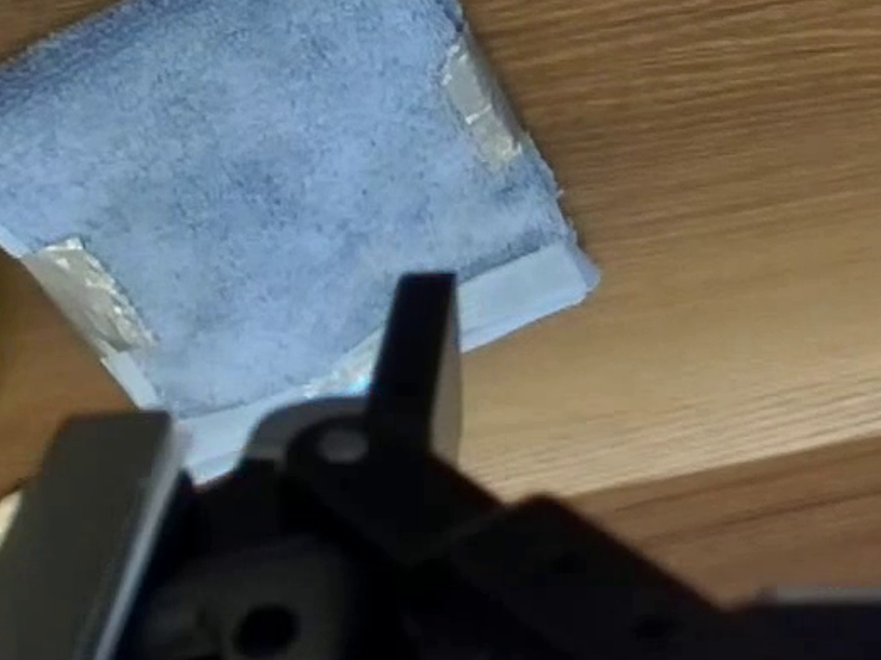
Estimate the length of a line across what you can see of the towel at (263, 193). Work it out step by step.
Actual size ~ 15.9 cm
Endpoints: (53, 297), (493, 81)
Size in the image = sqrt((493 - 53)**2 + (297 - 81)**2) = 490 px
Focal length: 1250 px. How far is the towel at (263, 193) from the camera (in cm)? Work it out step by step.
Depth = focal length * actual size / size in the image = 1250 * 15.9 / 490 = 40.6 cm
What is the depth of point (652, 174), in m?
0.445
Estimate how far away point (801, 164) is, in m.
0.453
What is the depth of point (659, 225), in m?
0.455
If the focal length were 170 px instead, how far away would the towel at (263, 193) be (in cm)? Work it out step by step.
Depth = focal length * actual size / size in the image = 170 * 15.9 / 490 = 5.5 cm
